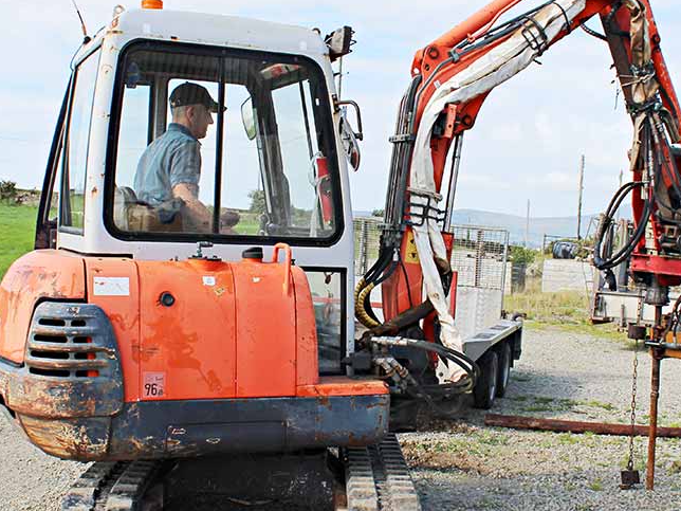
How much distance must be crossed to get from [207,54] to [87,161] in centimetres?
84

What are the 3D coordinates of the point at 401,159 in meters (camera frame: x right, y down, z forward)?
(0.40, -0.64, 6.53)

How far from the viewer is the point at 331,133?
545 centimetres

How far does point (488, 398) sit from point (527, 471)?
2702 millimetres

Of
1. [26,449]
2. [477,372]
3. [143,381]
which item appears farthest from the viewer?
[26,449]

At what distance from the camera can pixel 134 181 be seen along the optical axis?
513cm

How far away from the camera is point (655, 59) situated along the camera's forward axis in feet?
23.4

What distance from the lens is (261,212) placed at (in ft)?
18.0

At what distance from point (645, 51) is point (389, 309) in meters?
2.66

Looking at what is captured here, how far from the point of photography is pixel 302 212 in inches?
215

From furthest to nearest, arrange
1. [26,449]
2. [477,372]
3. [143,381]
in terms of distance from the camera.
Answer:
1. [26,449]
2. [477,372]
3. [143,381]

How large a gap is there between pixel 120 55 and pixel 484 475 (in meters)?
4.35

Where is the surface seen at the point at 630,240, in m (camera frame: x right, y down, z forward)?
(2.13, -0.11, 7.14)

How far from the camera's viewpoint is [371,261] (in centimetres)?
722

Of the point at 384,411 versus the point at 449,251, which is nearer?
the point at 384,411

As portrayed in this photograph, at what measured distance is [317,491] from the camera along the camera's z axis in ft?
22.1

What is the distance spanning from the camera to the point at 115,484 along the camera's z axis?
17.0 ft

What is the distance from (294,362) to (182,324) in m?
0.60

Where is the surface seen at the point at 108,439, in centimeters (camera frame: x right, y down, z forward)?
(-108, 85, 463)

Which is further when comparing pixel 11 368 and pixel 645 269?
pixel 645 269

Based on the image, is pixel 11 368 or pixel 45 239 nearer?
pixel 11 368

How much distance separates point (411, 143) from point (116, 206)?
2.23 meters

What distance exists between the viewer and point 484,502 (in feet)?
22.4
